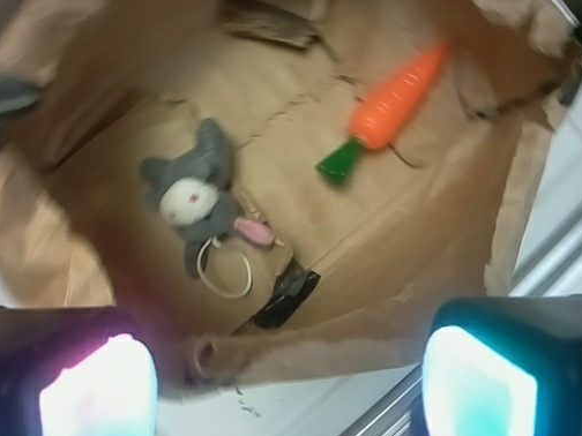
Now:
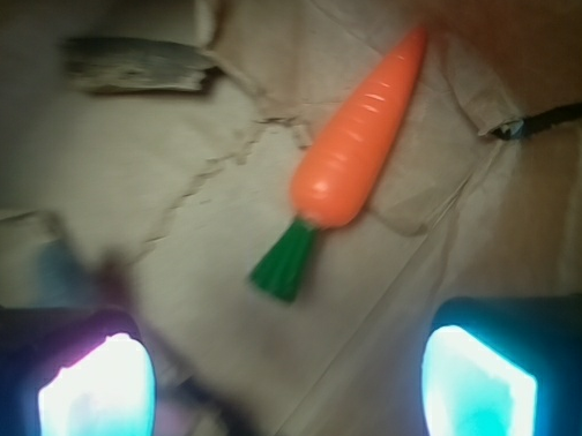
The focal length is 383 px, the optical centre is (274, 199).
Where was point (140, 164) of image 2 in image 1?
[254, 86]
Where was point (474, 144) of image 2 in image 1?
[463, 119]
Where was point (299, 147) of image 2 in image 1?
[356, 98]
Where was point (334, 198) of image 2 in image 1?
[377, 130]
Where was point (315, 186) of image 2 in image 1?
[369, 119]
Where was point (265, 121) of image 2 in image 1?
[338, 77]
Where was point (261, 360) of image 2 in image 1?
[308, 222]
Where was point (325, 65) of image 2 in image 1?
[383, 50]
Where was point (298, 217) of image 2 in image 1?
[353, 137]
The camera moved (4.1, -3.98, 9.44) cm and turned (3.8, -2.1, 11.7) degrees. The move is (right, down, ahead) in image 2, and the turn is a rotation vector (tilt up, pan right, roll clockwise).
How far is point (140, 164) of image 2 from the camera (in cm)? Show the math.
Same point in image 1: (254, 86)
Lens distortion: small
Without the rotation = (254, 86) rotated by (-3.8, 2.1, -11.7) degrees = (249, 118)
Disparity in x = 249 − 140 = 109 px
Pixels from centre = 249 − 274 = -25 px
Depth = (focal length × move right − pixels from centre × move ahead) ÷ disparity = (383 × 4.1 − (-25) × 9.44) ÷ 109 = (1570.3 − (-236)) ÷ 109 = 1806.3 ÷ 109 = 16.6 cm
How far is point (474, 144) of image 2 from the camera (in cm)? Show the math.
Same point in image 1: (463, 119)
Lens distortion: small
Without the rotation = (463, 119) rotated by (-3.8, 2.1, -11.7) degrees = (460, 106)
Disparity in y = 106 − 144 = -38 px
Pixels from centre = 106 − 199 = -93 px
Depth = (focal length × move down − pixels from centre × move ahead) ÷ disparity = (383 × (-3.98) − (-93) × 9.44) ÷ (-38) = (-1524.34 − (-877.92)) ÷ (-38) = -646.42 ÷ (-38) = 17.0 cm
